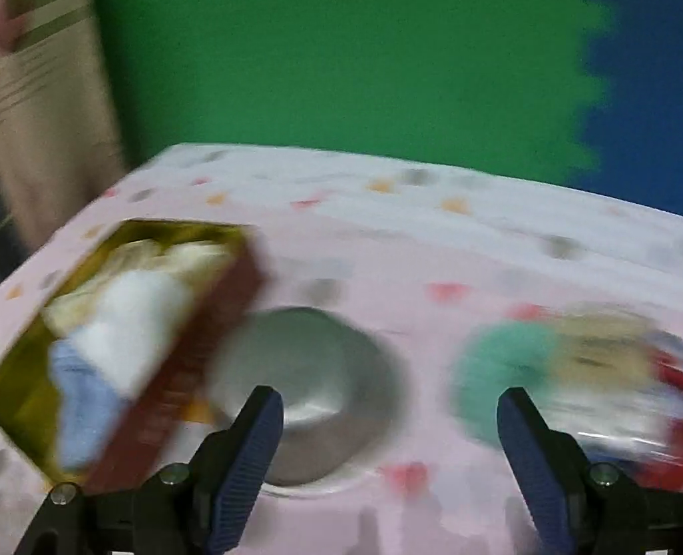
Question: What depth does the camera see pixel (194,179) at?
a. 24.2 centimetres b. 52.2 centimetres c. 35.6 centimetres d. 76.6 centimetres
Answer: b

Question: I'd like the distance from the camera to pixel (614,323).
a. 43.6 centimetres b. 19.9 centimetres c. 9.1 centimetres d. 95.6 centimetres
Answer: b

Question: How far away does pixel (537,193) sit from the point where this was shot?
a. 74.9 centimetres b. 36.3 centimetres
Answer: b

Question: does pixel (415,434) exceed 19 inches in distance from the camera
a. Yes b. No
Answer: b

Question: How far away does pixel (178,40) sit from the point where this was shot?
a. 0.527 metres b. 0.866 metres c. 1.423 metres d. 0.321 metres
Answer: a

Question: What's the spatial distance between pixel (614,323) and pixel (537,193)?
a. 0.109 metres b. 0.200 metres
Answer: b

